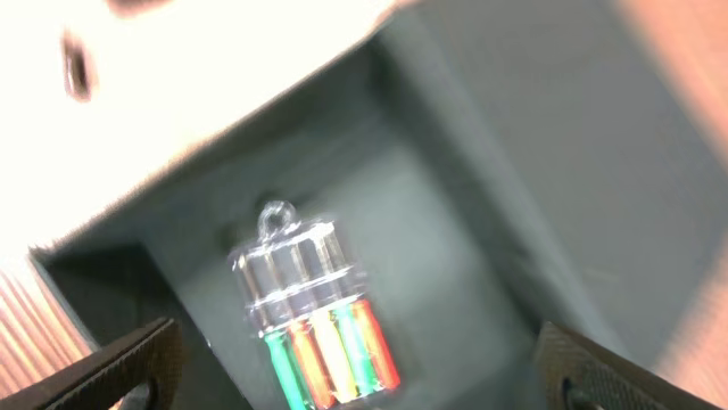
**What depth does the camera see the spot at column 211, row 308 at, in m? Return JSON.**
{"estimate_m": 0.233}

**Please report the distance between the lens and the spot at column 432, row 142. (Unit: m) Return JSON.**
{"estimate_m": 0.193}

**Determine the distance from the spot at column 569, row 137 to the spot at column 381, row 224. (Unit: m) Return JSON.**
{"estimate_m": 0.135}

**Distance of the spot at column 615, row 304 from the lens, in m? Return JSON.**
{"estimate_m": 0.239}

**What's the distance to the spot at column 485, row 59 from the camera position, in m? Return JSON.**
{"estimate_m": 0.238}

